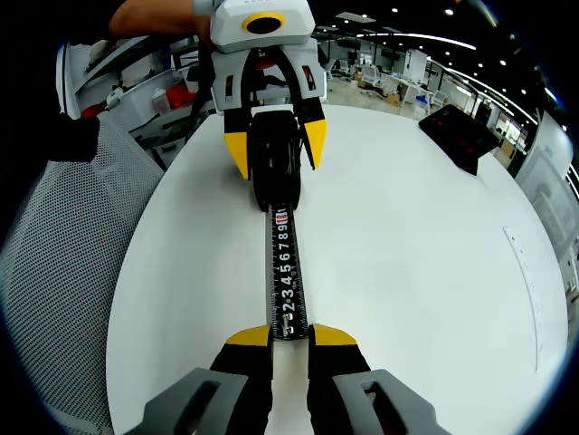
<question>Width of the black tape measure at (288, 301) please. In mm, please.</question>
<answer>22</answer>
